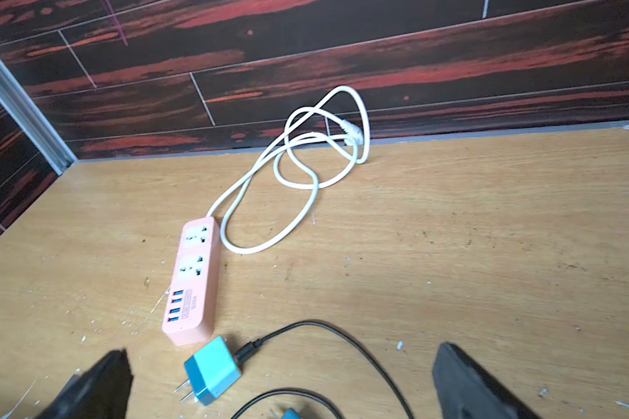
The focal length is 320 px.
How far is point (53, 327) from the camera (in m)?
0.438
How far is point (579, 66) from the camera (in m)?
0.422
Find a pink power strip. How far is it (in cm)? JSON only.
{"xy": [188, 324], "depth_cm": 35.2}
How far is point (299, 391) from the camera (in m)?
0.303
